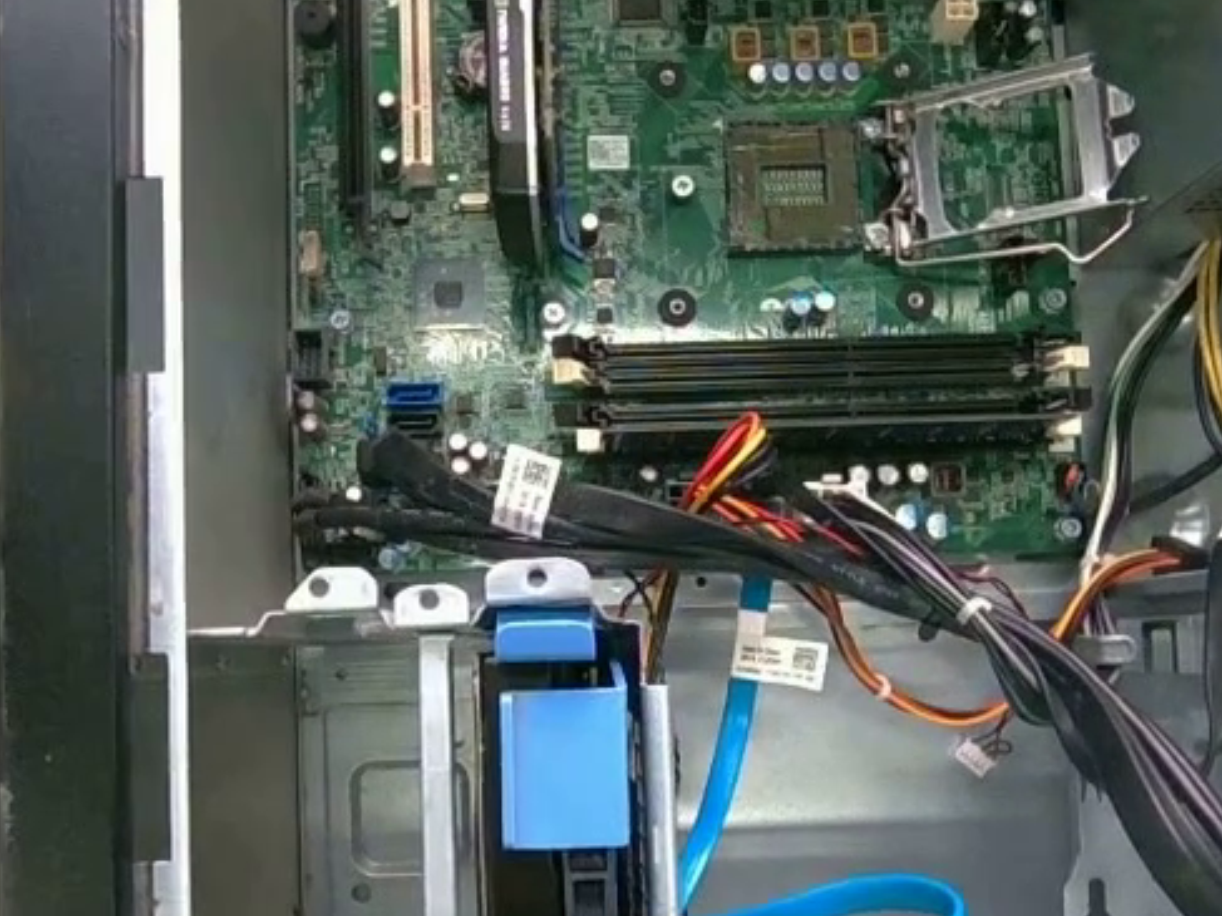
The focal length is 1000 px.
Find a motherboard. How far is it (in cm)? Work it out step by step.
Location: (598, 224)
Edges: (294, 268), (1070, 268)
Size in the image = 1070 - 294 = 776 px
Real size ≈ 24.2 cm
Depth = focal length · real size / size in the image = 1000 · 24.2 / 776 = 31.2 cm
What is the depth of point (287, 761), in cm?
30.3
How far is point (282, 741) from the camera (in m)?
0.297
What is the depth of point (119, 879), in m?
0.148
